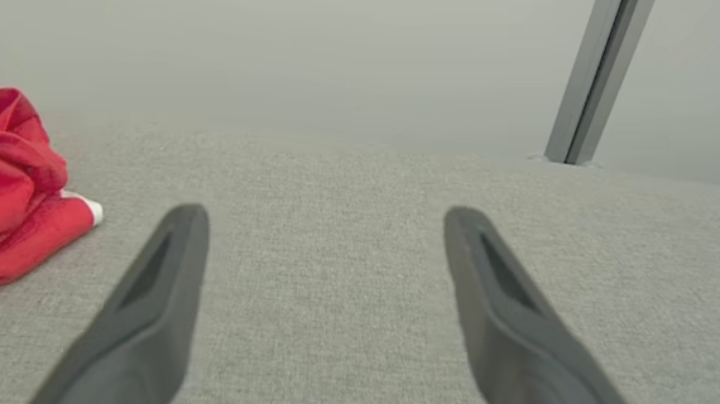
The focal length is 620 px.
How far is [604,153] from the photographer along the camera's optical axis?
80.7 centimetres

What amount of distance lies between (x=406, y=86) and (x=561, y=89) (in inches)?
7.48

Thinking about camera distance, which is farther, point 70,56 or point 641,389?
point 70,56

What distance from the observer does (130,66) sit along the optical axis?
2.478 feet

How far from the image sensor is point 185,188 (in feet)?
1.22

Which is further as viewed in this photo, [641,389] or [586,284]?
[586,284]

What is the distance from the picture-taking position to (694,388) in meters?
0.28

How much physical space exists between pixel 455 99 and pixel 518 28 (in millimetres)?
111

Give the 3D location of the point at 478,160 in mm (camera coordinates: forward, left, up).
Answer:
(474, -89, 31)

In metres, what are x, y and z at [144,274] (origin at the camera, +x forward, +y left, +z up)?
(0.087, 0.031, -0.010)

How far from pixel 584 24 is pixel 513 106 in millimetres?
124

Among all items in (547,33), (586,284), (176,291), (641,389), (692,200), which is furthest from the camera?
(547,33)

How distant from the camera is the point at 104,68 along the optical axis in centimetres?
75.8

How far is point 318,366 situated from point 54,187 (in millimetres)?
166

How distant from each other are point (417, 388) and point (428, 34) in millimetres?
545

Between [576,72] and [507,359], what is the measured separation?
73.5 cm

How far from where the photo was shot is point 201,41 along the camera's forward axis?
736 mm

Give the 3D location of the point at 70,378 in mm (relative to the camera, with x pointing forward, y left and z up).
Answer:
(70, 33, -20)

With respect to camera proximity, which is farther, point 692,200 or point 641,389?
point 692,200

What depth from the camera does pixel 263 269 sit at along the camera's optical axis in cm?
31.4

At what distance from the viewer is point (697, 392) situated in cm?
27.9

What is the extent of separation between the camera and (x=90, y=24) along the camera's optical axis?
72.9 centimetres

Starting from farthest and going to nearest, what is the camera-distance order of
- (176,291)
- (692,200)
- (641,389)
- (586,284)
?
(692,200), (586,284), (641,389), (176,291)
